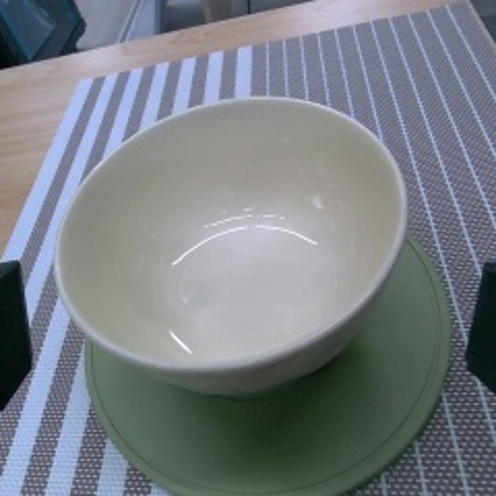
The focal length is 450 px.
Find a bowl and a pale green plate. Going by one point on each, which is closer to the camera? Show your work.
Bowl: pixel (234, 230), depth ≈ 21.3 cm
Pale green plate: pixel (302, 439), depth ≈ 16.4 cm
Compare the depths: 16.4 < 21.3
Answer: pale green plate
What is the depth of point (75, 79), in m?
0.39
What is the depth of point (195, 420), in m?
0.18
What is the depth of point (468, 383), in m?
0.17
